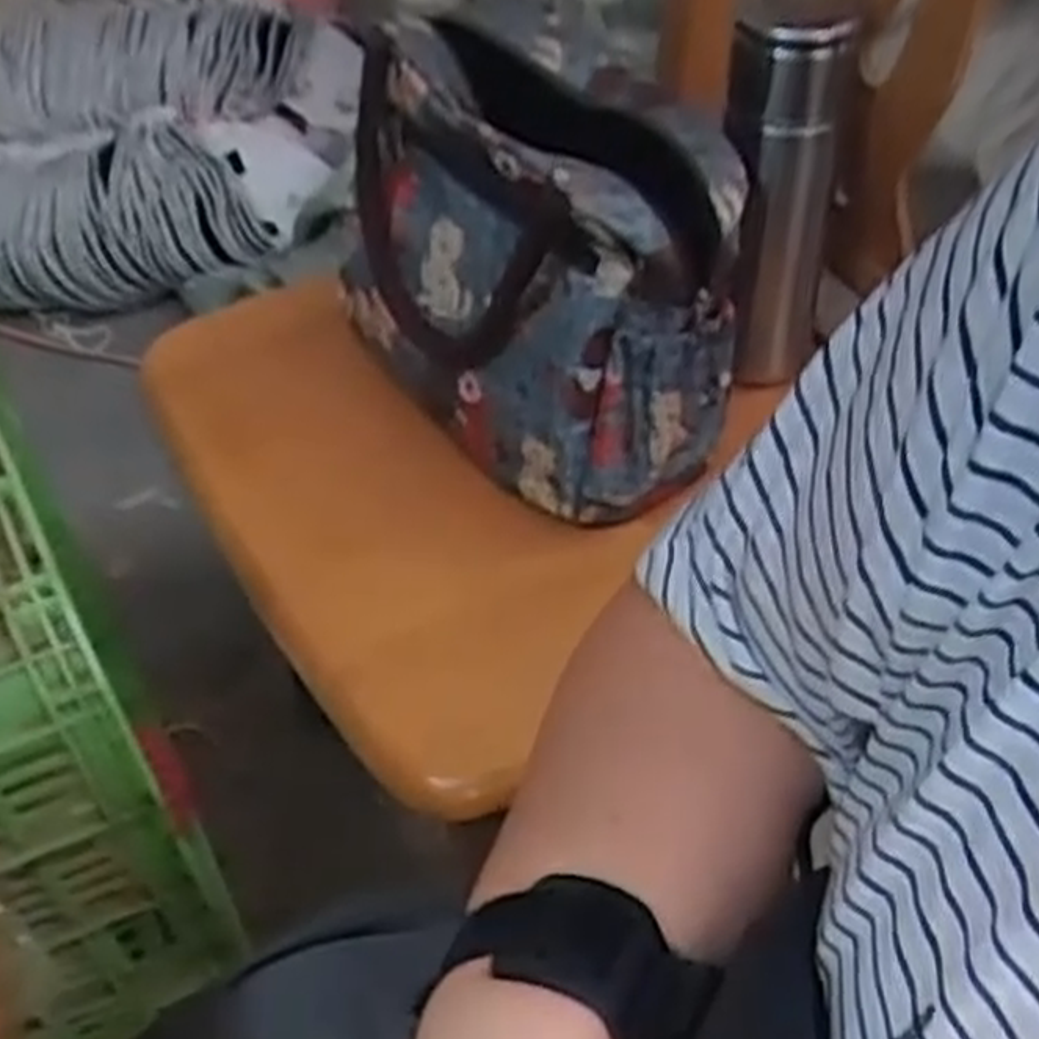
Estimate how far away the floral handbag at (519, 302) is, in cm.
70.9
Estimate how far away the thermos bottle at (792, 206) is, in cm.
72.4
